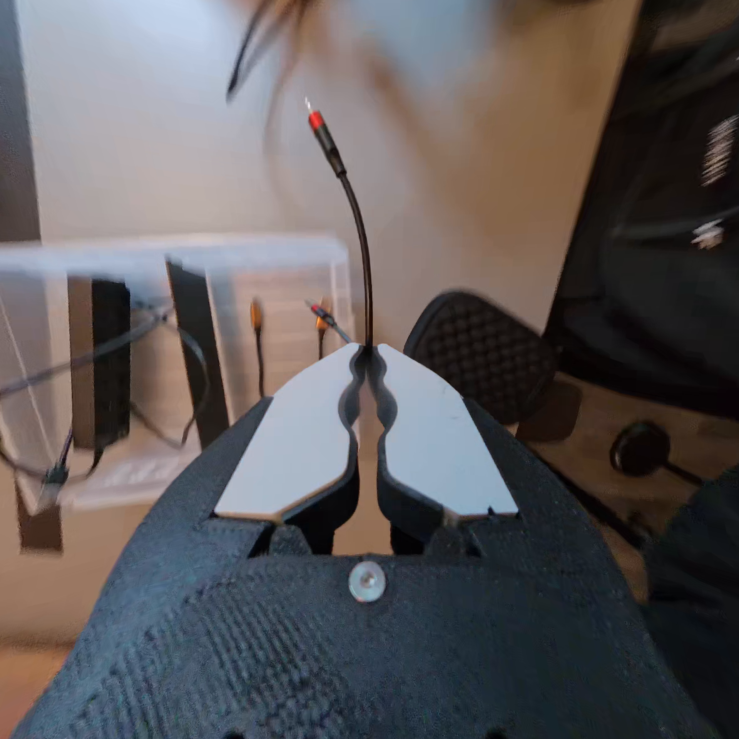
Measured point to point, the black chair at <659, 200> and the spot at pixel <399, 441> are 39 cm apart.
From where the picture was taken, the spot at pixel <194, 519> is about 6 cm away.
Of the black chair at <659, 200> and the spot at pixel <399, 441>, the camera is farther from the black chair at <659, 200>.
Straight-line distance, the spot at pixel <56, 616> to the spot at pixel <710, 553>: 70 cm.
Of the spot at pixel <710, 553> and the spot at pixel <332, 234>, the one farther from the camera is the spot at pixel <332, 234>.
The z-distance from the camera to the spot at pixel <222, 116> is 30 cm.
